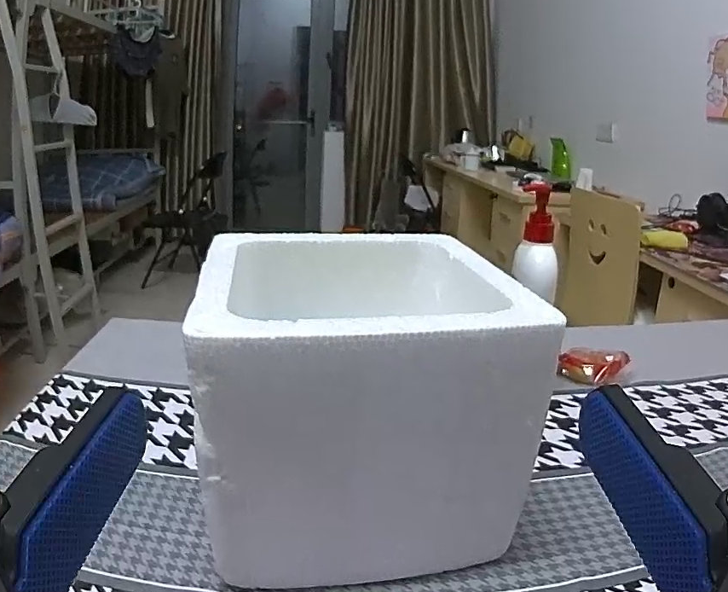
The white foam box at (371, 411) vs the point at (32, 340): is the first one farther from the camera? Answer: no
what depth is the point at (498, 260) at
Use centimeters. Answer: 222.4 centimeters
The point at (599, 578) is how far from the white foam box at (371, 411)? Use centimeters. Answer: 19.1 centimeters
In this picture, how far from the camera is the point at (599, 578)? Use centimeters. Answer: 26.5 centimeters
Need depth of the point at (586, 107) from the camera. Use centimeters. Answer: 238.3 centimeters
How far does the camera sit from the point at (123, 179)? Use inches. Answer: 122.5 inches
